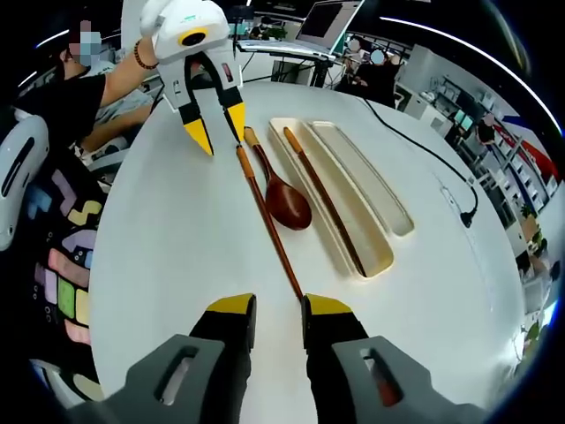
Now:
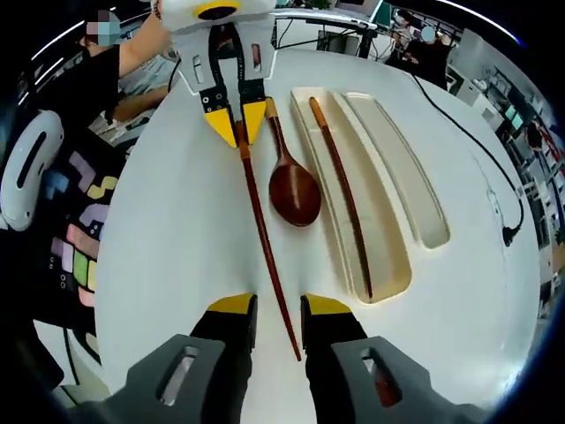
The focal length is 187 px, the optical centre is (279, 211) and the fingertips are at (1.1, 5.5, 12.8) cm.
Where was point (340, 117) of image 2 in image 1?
[311, 142]
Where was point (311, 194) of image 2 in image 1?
[303, 206]
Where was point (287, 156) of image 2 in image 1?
[275, 177]
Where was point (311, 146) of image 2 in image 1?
[296, 168]
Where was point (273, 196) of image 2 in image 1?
[270, 209]
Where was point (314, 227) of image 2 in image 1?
[308, 232]
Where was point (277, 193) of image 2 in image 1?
[274, 206]
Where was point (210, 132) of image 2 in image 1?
[190, 146]
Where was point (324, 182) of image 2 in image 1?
[313, 196]
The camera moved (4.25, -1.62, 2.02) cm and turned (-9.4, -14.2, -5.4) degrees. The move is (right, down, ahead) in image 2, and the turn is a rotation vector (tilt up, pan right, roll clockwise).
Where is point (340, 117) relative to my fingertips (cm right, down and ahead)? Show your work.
Match in image 1: (311, 142)
Lens distortion: too large to triangulate
Depth by eye ≈ 19.0 cm
Right of the camera ≈ 7.1 cm
Down from the camera ≈ -11.0 cm
Offset = (right, down, depth) - fingertips = (7.1, -11.0, 19.0) - (1.1, 5.5, 12.8) = (6.0, -16.5, 6.2) cm
Would the fingertips close on that exact spot? no
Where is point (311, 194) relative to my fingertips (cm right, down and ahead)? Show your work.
Match in image 1: (303, 206)
Lens distortion: small
Corrected for the turn = (303, 206) rotated by (9.4, 14.2, 5.4) degrees = (356, 178)
Parallax in x = 356 - 311 = 45 px
Pixels from centre = 356 - 279 = 77 px
Depth = (focal length * move right - pixels from centre * move ahead) / parallax = (187 * 4.25 - 77 * 2.02) / 45 = (794.75 - 155.54) / 45 = 639.21 / 45 = 14.2 cm
Right of the camera = (x - centre x) * depth / focal length = (311 - 279) * 14.2 / 187 = 2.4 cm
Down from the camera = (y - centre y) * depth / focal length = (194 - 211) * 14.2 / 187 = -1.3 cm
Offset = (right, down, depth) - fingertips = (2.4, -1.3, 14.2) - (1.1, 5.5, 12.8) = (1.3, -6.8, 1.4) cm
Would the fingertips close on that exact spot? no
